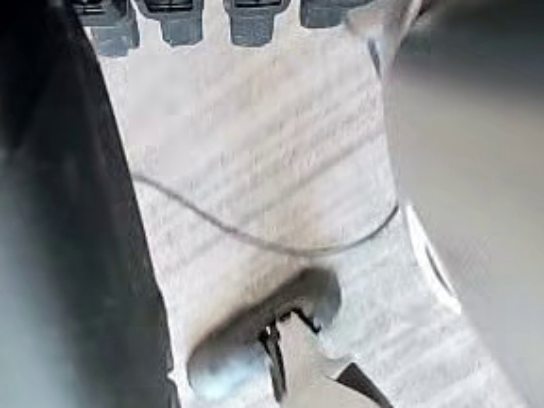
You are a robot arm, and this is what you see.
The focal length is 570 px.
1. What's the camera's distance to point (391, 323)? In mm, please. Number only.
699
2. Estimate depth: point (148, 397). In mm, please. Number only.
73
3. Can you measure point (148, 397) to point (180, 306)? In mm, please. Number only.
632
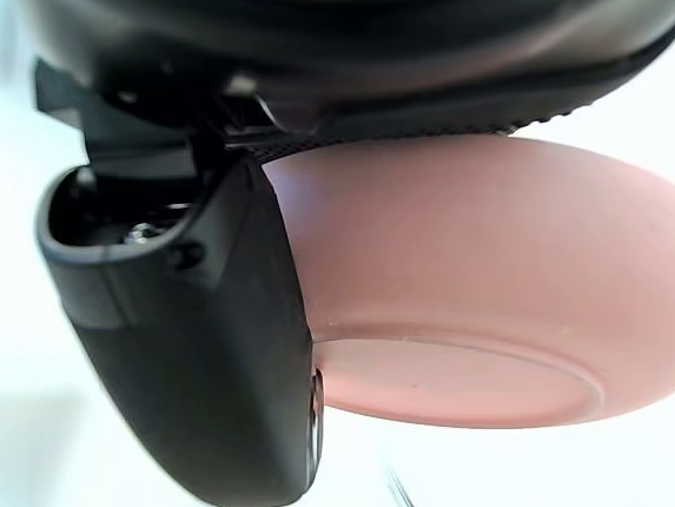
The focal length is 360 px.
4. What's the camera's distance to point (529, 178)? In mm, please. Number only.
75
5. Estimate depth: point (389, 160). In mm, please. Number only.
80
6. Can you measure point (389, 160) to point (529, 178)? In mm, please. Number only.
30
